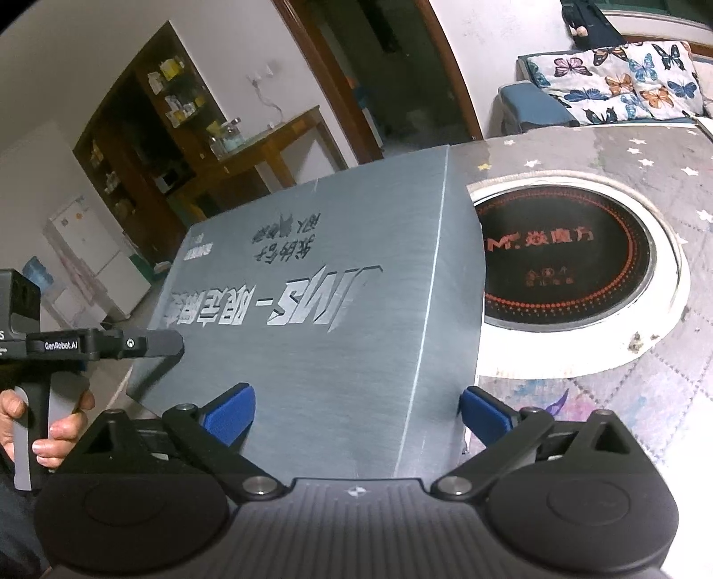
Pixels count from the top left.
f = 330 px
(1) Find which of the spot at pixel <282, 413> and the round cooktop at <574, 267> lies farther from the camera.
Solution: The round cooktop at <574, 267>.
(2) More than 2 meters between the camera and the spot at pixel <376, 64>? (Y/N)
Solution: Y.
